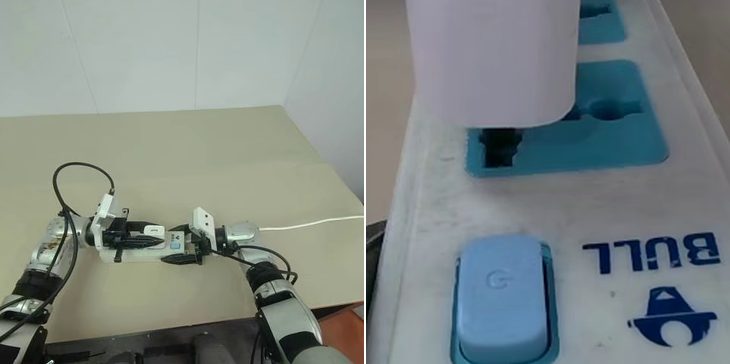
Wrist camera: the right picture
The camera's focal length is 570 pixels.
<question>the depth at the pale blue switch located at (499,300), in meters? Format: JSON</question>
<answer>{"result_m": 0.07}</answer>
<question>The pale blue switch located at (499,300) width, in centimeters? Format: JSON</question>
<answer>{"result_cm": 1}</answer>
